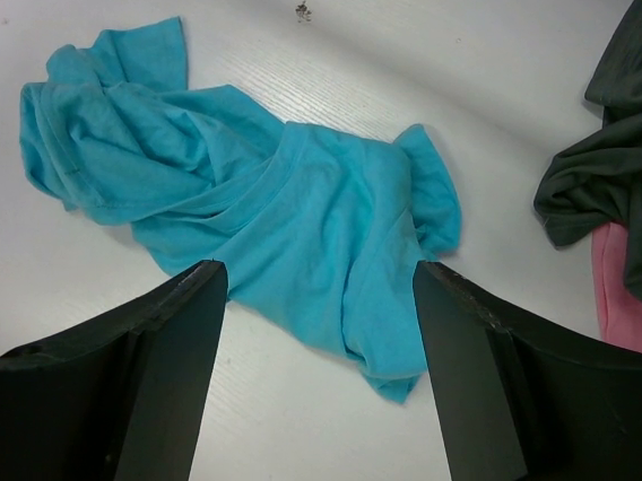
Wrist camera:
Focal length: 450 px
Question: Report fingertip-to-pink garment at (x=630, y=323) range. Answer in m.
Answer: 0.305

Question: Report fingertip-to-dark grey-green garment at (x=622, y=175) range. Answer in m.
Answer: 0.285

